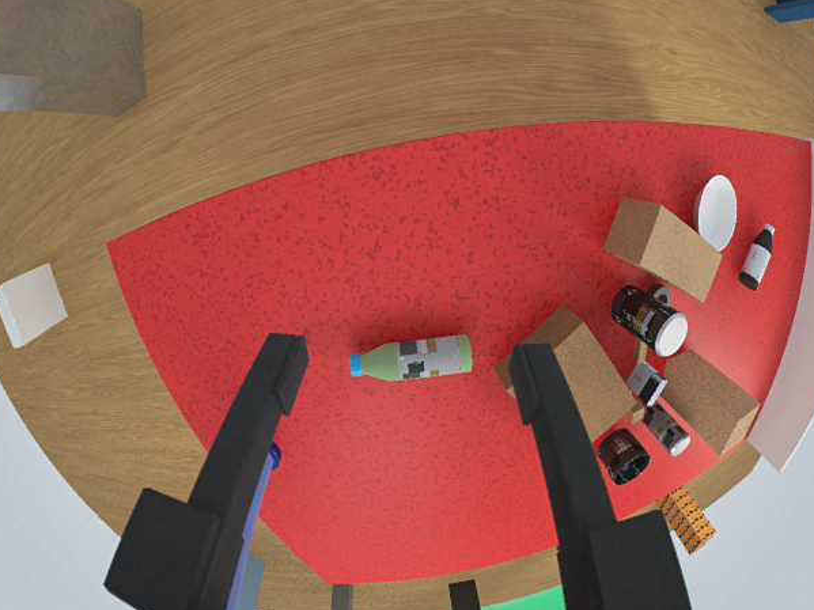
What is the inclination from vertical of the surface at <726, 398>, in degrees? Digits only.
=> 0
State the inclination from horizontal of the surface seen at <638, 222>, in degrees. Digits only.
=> 90
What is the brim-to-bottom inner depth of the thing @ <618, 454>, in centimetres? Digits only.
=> 8.5
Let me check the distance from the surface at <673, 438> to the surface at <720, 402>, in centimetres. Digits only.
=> 11.9
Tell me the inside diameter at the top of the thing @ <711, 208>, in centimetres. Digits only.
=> 13.2
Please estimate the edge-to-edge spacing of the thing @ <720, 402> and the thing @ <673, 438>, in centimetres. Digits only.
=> 1.3
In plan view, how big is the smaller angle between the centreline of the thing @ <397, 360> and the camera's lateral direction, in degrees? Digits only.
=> 5
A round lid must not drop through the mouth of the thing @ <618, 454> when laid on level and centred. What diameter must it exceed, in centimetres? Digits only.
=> 9.1
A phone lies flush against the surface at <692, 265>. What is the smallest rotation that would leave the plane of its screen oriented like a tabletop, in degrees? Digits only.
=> 0
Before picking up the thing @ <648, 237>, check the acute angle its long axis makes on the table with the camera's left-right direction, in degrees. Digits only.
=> 19
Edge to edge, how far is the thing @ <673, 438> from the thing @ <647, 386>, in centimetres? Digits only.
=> 8.6
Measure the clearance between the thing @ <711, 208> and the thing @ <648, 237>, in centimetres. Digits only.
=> 1.0
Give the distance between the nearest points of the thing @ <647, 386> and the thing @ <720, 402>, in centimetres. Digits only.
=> 7.1
